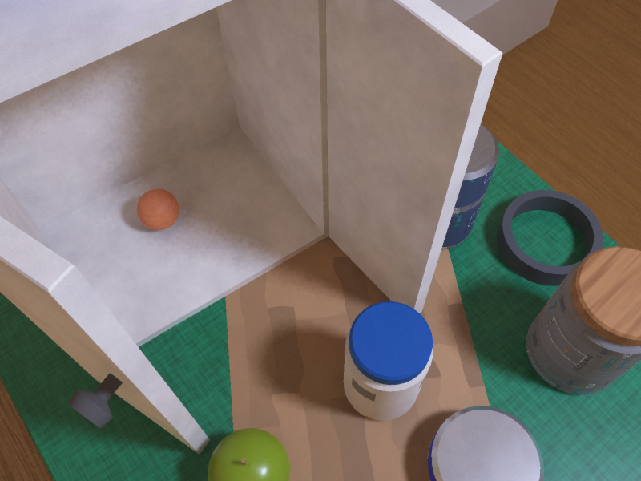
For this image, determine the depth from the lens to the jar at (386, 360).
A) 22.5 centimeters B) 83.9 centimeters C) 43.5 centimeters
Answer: C)
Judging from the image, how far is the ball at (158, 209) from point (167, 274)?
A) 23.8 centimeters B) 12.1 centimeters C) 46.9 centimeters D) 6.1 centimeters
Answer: D)
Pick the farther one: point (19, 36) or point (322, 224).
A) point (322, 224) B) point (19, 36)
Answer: A)
